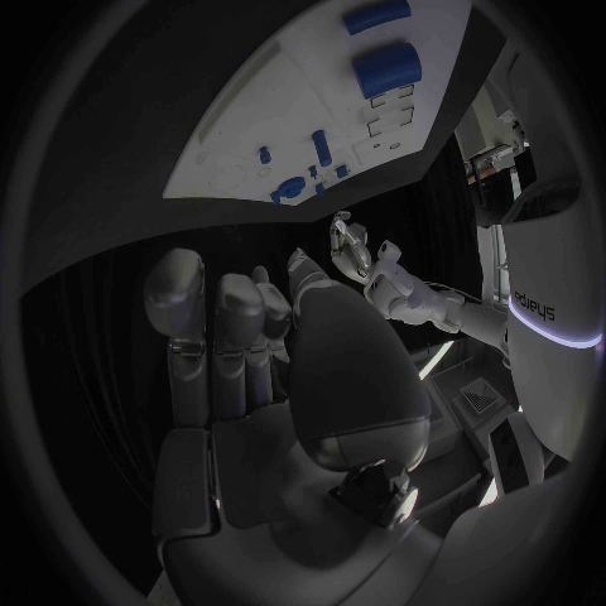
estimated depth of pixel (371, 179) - 46.3 cm
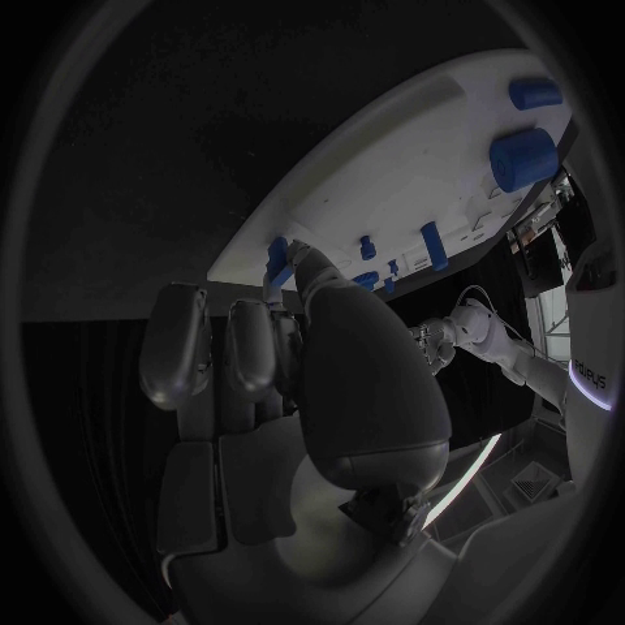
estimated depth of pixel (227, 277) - 17.3 cm
